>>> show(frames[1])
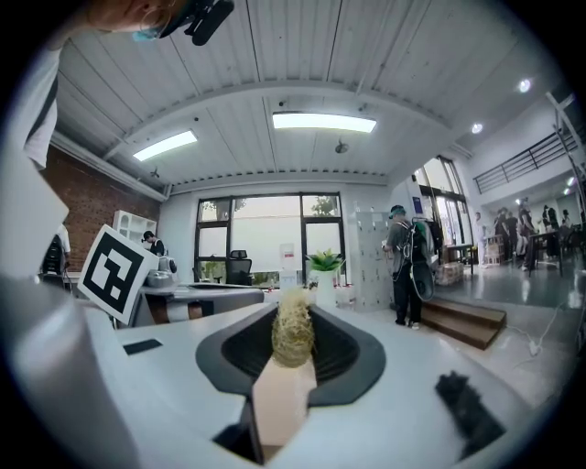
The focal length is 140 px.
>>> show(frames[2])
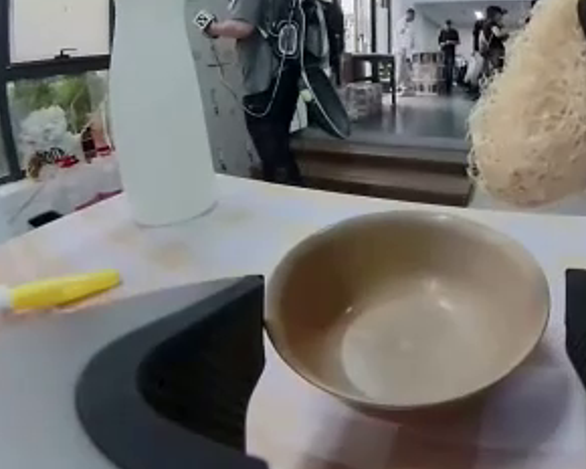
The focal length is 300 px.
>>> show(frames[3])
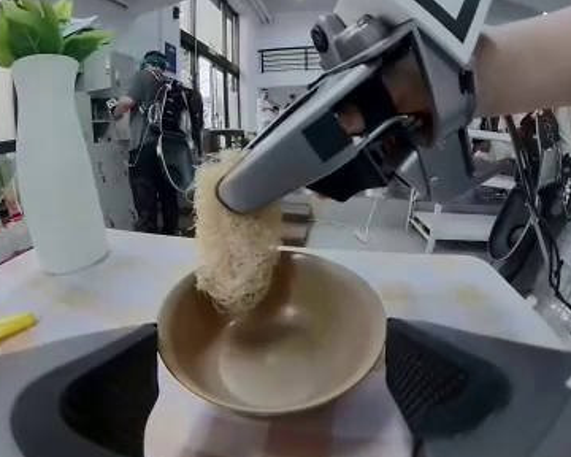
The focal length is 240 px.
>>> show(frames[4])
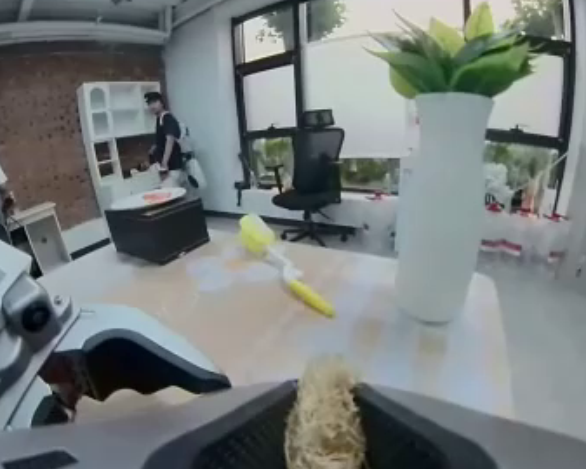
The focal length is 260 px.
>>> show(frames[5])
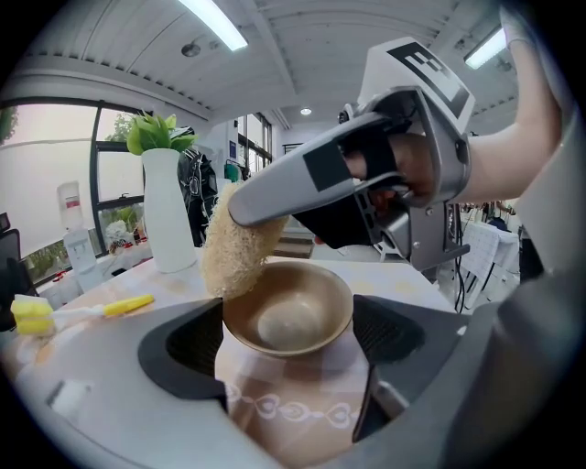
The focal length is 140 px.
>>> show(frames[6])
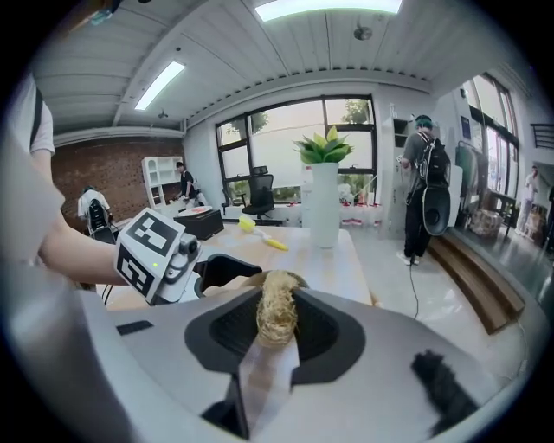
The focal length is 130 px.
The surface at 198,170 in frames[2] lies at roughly 0.3 m from the camera.
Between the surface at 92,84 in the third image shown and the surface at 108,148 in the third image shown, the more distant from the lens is the surface at 108,148 in the third image shown.
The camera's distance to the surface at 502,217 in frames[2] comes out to 0.2 m.
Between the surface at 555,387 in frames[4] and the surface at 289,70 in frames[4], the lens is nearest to the surface at 555,387 in frames[4].
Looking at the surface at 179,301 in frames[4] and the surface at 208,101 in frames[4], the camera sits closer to the surface at 179,301 in frames[4].
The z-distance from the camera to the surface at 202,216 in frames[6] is 0.5 m.
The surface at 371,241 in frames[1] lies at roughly 2.4 m from the camera.
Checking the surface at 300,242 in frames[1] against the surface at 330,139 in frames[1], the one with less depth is the surface at 330,139 in frames[1].
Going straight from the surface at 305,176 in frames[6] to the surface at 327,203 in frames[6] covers 2.0 m.
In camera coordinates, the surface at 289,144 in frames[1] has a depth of 2.1 m.
